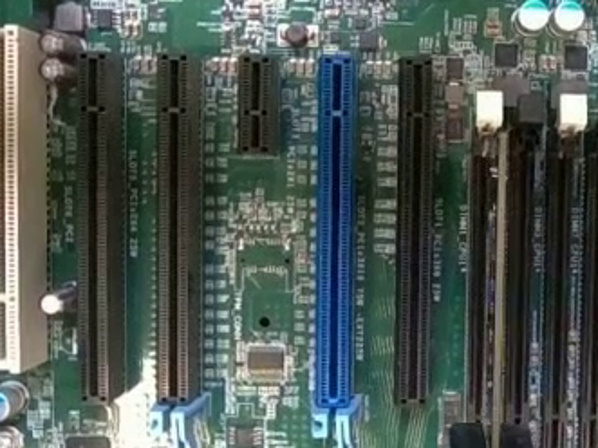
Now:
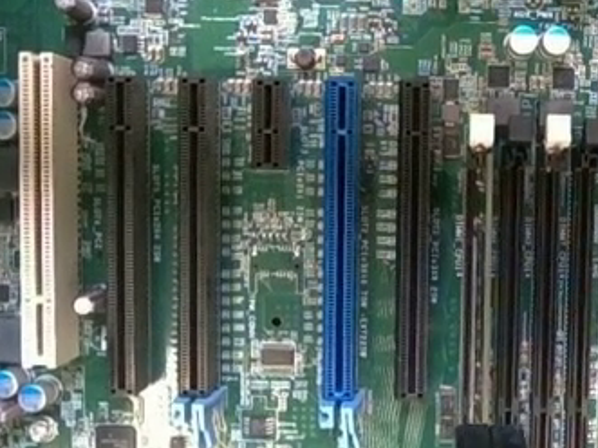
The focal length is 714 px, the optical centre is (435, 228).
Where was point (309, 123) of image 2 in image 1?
[301, 105]
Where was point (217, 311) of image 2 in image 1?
[200, 311]
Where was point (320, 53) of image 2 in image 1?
[313, 29]
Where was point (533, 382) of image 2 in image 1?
[544, 386]
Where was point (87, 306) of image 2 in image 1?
[56, 305]
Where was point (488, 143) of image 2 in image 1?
[497, 124]
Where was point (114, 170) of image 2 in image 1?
[86, 156]
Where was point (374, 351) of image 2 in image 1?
[372, 354]
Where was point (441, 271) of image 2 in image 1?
[444, 267]
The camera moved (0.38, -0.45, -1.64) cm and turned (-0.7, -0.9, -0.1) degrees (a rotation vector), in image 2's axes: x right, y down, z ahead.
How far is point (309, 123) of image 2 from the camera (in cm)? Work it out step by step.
In image 1: (301, 105)
Lens distortion: small
With the camera's turn undone = (301, 105) rotated by (0.7, 0.9, 0.1) degrees = (313, 96)
Parallax in y = 96 - 123 = -27 px
Pixels from centre = 96 - 228 = -132 px
Depth = (focal length · move down - pixels from centre · move ahead) / parallax = (714 · (-0.45) - (-132) · (-1.64)) / (-27) = (-321.3 - 216.48) / (-27) = -537.78 / (-27) = 19.9 cm
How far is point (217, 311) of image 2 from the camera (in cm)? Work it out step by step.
In image 1: (200, 311)
Lens distortion: small
With the camera's turn undone = (200, 311) rotated by (0.7, 0.9, 0.1) degrees = (213, 301)
Parallax in y = 301 - 311 = -10 px
Pixels from centre = 301 - 228 = 73 px
Depth = (focal length · move down - pixels from centre · move ahead) / parallax = (714 · (-0.45) - 73 · (-1.64)) / (-10) = (-321.3 - (-119.72)) / (-10) = -201.58 / (-10) = 20.2 cm
